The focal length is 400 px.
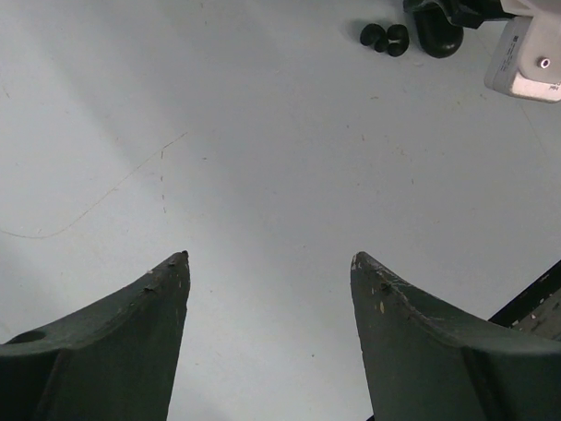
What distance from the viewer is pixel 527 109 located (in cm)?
39.0

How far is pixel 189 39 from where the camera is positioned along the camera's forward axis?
329mm

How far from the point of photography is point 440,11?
1.122ft

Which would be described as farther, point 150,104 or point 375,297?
point 150,104

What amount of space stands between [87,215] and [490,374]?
0.326m

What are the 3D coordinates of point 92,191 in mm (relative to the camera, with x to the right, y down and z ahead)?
(-154, -15, 320)

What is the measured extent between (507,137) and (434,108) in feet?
0.269

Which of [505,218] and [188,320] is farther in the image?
[505,218]

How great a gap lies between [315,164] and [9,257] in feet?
0.861

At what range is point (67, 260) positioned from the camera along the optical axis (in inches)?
12.56

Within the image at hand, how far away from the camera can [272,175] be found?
34.7cm

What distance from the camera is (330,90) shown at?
35.3cm

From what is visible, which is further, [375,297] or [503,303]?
[503,303]

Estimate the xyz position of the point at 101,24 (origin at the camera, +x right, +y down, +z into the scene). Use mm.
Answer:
(-145, -150, 316)

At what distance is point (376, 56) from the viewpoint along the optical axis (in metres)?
0.360

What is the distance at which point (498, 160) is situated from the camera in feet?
1.270

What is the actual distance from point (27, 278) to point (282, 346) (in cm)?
22.1

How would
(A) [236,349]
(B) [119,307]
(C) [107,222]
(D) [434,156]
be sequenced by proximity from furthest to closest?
(D) [434,156] > (A) [236,349] > (C) [107,222] > (B) [119,307]

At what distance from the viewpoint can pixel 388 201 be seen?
368 millimetres

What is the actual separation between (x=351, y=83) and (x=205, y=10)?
0.458 feet

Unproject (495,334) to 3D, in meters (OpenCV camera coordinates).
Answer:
(0.039, 0.023, 0.073)

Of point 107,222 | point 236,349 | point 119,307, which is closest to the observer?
point 119,307

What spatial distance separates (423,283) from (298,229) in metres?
0.133
